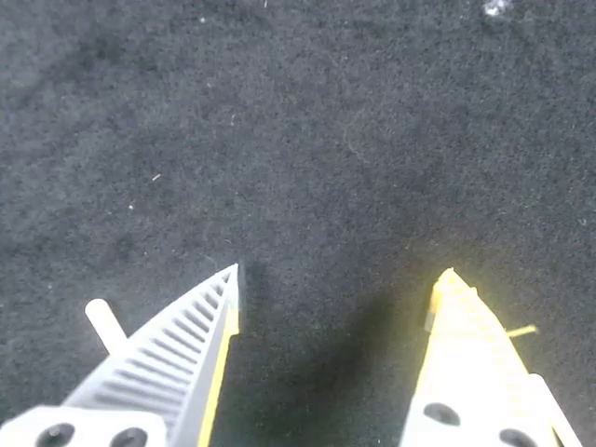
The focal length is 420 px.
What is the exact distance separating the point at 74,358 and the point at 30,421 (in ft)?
0.243

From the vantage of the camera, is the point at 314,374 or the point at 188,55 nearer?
the point at 188,55

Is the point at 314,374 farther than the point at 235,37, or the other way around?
the point at 314,374

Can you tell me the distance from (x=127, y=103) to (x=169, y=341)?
7.4 cm

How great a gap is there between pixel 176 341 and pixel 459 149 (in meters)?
0.116

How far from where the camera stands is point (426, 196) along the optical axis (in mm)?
151

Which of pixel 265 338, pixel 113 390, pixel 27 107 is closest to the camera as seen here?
pixel 113 390

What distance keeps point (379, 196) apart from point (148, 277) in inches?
3.22

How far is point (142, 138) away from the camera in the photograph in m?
0.128

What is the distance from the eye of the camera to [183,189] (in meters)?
0.133

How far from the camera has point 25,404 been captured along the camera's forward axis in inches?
5.16

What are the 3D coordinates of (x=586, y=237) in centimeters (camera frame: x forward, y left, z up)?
(16.9, -11.6, -0.5)

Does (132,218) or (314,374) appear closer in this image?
(132,218)

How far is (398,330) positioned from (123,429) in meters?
0.111

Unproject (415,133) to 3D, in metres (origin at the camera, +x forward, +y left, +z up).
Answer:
(0.147, -0.041, 0.032)

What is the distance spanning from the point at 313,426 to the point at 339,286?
0.053 m

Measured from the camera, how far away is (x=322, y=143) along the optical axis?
0.461 feet

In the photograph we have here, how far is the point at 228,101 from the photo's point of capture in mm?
132

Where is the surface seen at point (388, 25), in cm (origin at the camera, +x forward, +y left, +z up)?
(14.0, -3.0, 6.6)

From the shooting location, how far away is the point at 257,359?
0.146 meters

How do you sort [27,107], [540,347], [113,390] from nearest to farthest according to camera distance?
1. [113,390]
2. [27,107]
3. [540,347]

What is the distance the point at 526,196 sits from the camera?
0.160 meters

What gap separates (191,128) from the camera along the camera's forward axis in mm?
131
